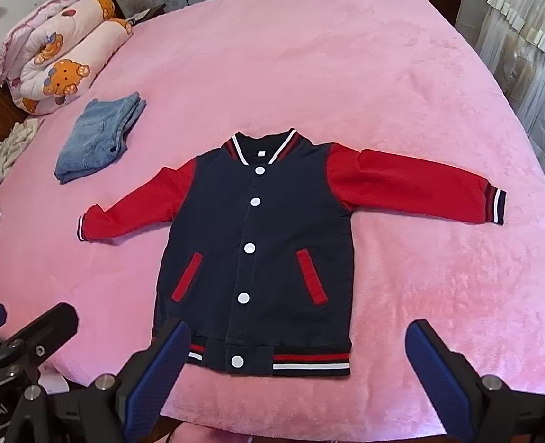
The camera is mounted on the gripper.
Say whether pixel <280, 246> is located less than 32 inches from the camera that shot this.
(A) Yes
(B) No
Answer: (A) Yes
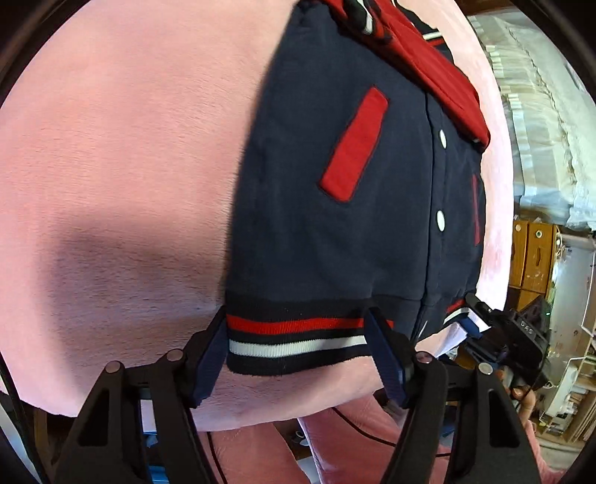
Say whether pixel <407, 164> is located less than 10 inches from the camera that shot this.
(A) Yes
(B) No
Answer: (A) Yes
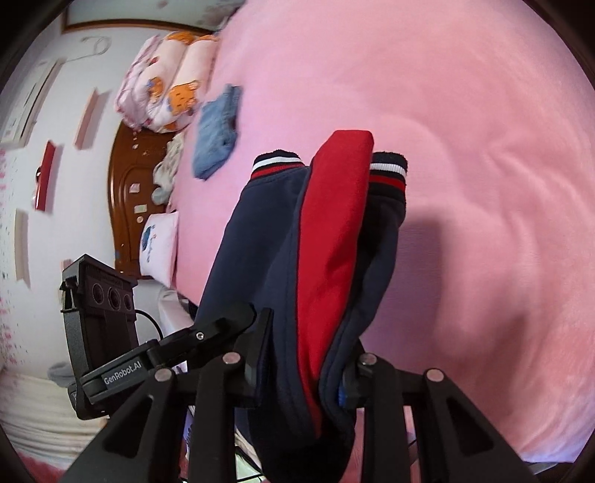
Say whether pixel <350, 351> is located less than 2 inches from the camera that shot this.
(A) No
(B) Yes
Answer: (A) No
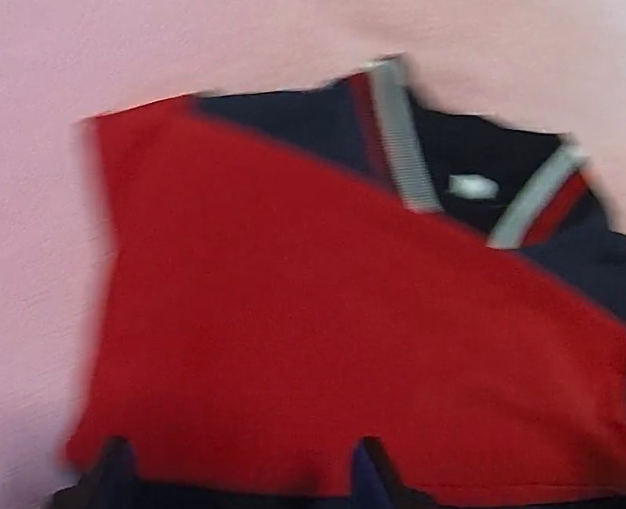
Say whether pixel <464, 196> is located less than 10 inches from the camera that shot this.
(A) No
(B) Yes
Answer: (B) Yes
